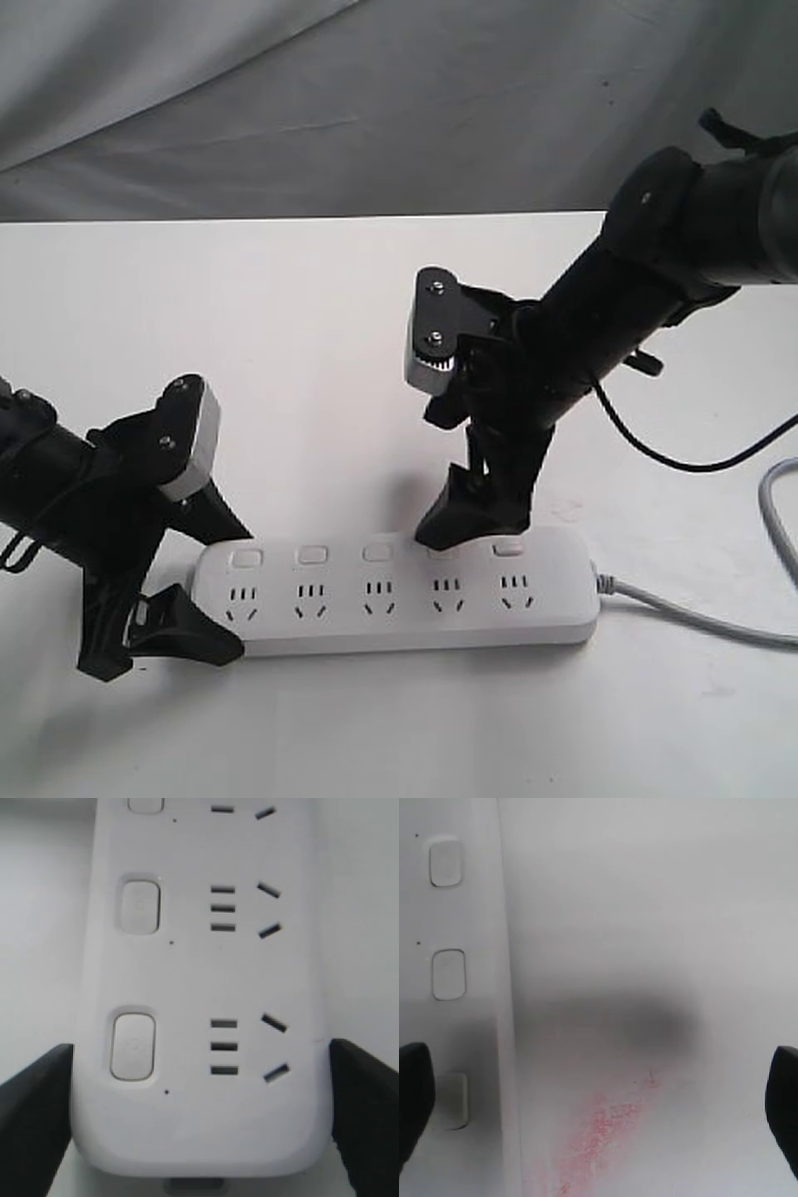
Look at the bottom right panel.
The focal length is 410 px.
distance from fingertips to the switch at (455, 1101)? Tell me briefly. I'd put it at 4.8 cm.
